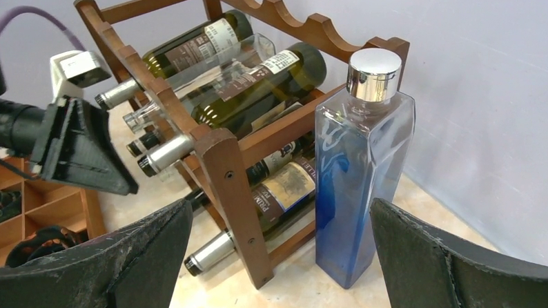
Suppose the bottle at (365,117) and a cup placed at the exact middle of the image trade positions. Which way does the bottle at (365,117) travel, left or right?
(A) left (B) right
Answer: A
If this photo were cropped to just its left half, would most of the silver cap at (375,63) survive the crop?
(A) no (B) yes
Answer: A
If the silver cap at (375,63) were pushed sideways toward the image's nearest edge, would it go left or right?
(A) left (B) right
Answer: B
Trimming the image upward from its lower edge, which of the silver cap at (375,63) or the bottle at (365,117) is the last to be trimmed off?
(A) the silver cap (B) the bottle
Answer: A
